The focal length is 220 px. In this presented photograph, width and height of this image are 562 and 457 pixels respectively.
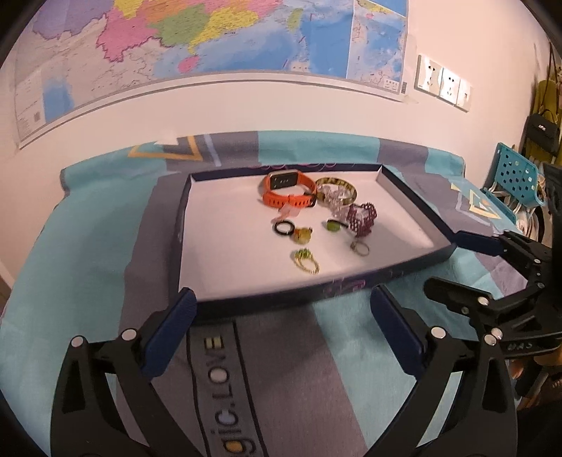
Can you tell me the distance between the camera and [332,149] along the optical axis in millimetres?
389

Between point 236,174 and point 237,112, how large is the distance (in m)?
0.141

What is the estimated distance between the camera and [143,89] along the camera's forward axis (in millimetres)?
254

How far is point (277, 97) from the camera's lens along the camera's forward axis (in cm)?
32.8

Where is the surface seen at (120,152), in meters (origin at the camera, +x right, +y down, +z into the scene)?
(-0.299, -0.136, 0.297)

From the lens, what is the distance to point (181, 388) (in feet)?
0.339

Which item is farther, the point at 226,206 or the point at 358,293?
the point at 226,206

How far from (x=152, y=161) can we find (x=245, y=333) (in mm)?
334

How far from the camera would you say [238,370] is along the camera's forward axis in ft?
0.400

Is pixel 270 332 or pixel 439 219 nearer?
pixel 270 332

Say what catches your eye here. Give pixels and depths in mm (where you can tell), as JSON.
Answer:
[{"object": "purple beaded bracelet", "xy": [362, 219]}, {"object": "cloth-covered desk", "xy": [88, 246]}, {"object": "amber ring", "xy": [303, 235]}, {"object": "green stone", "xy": [305, 260], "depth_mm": 201}, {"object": "black ring", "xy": [283, 227]}, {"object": "shallow tray", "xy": [183, 225]}]

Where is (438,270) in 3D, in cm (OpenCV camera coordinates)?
(17.8, 5.0, 19.7)

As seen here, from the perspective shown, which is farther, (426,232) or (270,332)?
(426,232)

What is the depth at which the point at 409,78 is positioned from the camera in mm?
325

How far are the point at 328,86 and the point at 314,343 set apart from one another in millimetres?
393

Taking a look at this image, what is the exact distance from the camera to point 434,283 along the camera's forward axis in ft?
0.397

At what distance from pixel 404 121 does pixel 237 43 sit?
1.259 feet

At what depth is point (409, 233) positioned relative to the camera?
0.242 meters
